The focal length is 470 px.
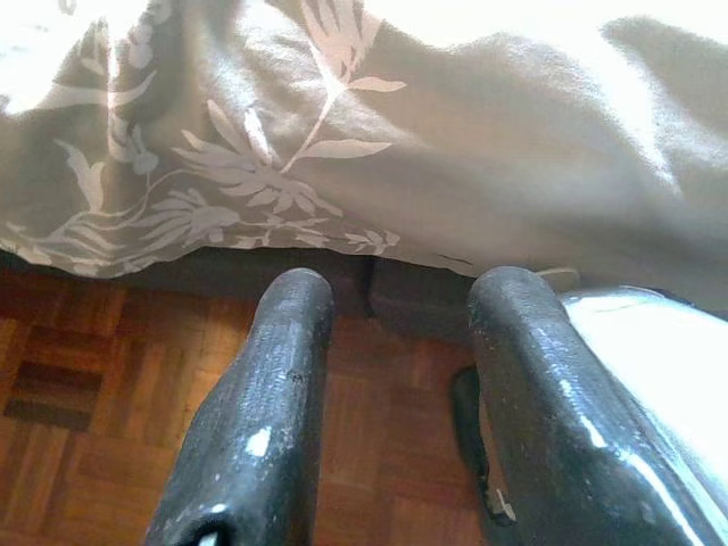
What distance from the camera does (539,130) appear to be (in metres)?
0.19

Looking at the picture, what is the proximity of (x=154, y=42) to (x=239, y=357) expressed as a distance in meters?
0.19

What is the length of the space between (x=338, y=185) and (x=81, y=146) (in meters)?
0.13

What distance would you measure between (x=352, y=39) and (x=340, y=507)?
0.57m

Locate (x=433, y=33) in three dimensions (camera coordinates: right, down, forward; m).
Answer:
(0.030, -0.099, 0.188)

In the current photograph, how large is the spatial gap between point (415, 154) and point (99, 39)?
152 millimetres

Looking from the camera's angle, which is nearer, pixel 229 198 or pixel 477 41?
pixel 477 41

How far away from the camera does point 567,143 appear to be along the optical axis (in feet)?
0.63

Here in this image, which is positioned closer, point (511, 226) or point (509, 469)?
point (509, 469)

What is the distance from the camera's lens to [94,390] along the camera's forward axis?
666 mm

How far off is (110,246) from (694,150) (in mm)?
324

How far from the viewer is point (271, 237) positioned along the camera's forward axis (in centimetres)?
33.3

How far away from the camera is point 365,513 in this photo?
0.59m

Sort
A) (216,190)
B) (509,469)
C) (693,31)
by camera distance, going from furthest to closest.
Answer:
1. (216,190)
2. (693,31)
3. (509,469)

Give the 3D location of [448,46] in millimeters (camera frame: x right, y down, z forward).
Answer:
(36, -93, 187)

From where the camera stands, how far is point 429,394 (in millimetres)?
617

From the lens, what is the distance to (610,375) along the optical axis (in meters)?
0.06

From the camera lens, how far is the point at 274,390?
0.06 metres

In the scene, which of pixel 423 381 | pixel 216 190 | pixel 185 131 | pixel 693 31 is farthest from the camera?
pixel 423 381

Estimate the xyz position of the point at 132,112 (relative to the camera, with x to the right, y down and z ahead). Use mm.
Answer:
(-107, -76, 214)

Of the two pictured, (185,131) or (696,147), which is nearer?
(696,147)

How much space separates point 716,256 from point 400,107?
0.17 m

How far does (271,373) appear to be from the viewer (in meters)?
0.06
